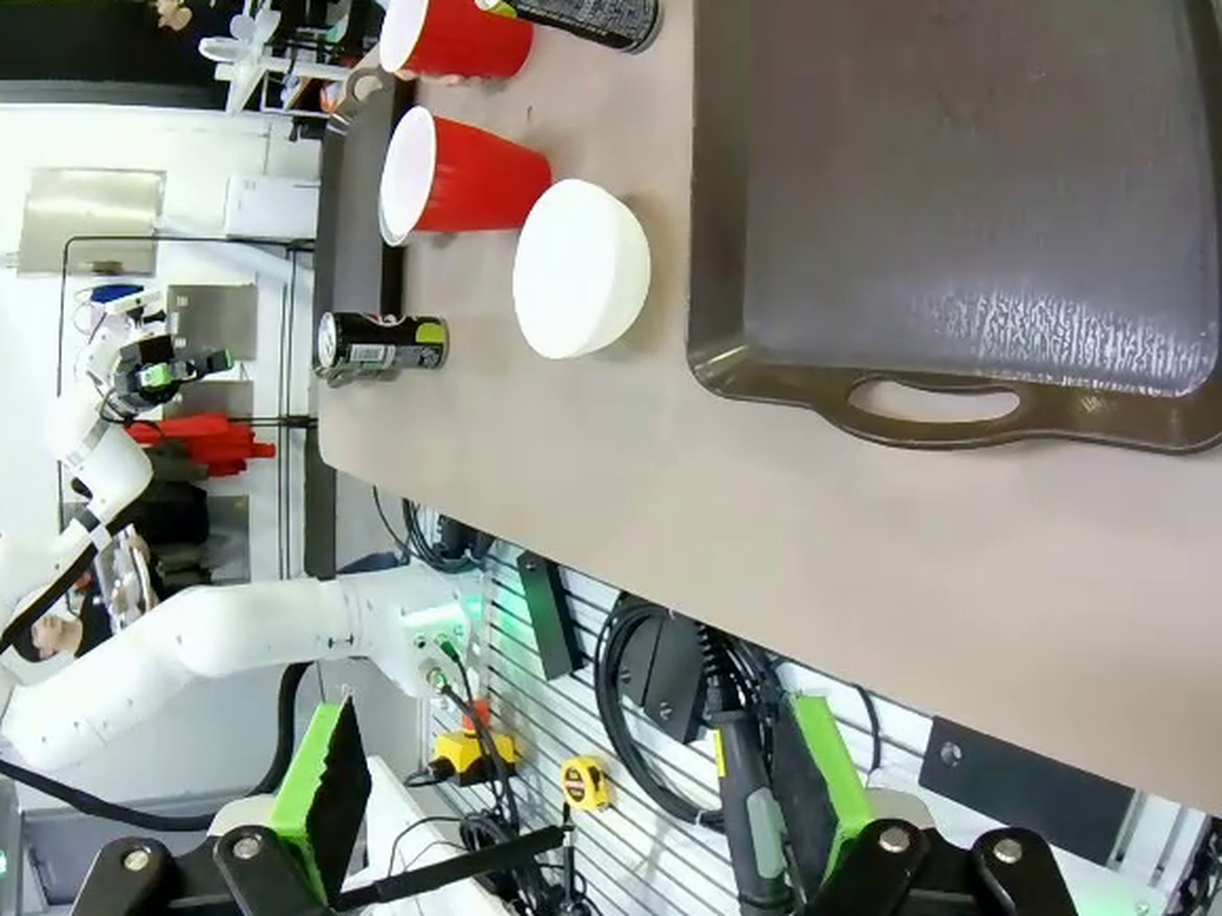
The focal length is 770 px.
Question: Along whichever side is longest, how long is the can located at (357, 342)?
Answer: 12.0cm

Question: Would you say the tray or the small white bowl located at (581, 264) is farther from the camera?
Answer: The small white bowl

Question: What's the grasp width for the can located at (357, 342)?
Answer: 5.1cm

